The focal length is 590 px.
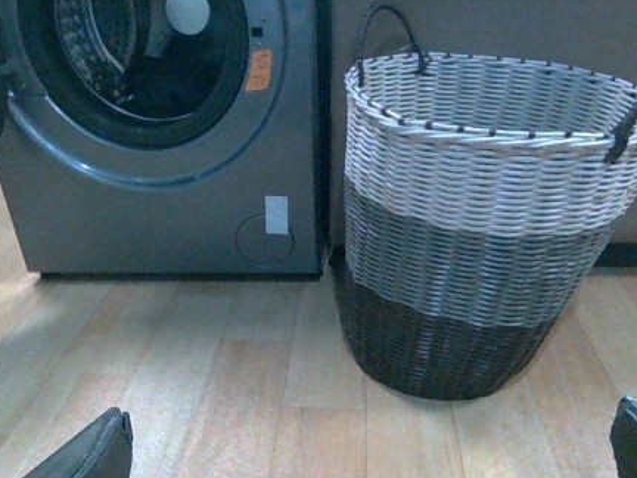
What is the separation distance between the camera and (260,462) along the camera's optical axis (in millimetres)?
780

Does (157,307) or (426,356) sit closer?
(426,356)

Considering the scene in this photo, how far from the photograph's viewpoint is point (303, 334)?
1.029 meters

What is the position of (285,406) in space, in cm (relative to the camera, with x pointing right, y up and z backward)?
(-5.0, -25.5, -87.8)

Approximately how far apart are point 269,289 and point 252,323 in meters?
0.101

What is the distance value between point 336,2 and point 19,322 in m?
0.795

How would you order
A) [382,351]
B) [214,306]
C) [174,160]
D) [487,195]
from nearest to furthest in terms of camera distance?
[487,195] < [382,351] < [174,160] < [214,306]

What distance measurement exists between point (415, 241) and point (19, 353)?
2.351ft

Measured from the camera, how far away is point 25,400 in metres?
0.897

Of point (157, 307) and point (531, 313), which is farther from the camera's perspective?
point (157, 307)

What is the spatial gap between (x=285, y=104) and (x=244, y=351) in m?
0.415

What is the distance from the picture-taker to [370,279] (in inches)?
32.91

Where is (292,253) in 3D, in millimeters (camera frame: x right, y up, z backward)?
(-48, -27, -1086)

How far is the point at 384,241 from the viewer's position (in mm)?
792

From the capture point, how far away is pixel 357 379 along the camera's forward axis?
92.5 centimetres

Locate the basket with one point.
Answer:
[500,220]

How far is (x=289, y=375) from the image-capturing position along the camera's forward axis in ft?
3.077

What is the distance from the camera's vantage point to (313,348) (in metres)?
0.996
